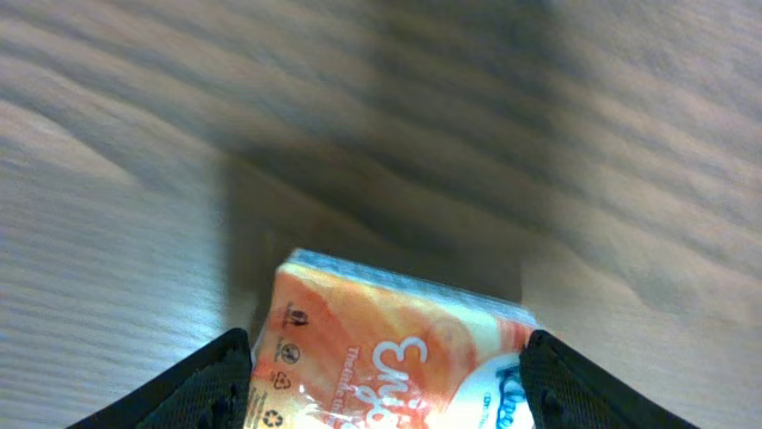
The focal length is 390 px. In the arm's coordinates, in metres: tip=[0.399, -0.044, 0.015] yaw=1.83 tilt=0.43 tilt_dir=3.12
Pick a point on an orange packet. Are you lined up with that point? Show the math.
Orange packet: at (387, 349)
Where the gripper would land: (379, 352)
Gap right in the image ≈ 0.002 m
Gap up in the image ≈ 0.001 m
Image right, in the arm's axes = (cos(yaw), sin(yaw)) = (cos(1.83), sin(1.83)) = (-0.256, 0.967)
Image up, in the arm's axes = (-sin(yaw), cos(yaw)) = (-0.967, -0.256)
Move = gap right · image right + gap up · image up = 0.002 · (-0.256, 0.967) + 0.001 · (-0.967, -0.256) = (-0.001, 0.002) m
New position = tip + move = (0.399, -0.044) + (-0.001, 0.002) = (0.398, -0.042) m
Length of the move = √((-0.001)² + 0.002²) = 0.002 m
Lined up (within 0.02 m)? 0.002 < 0.02, so yes
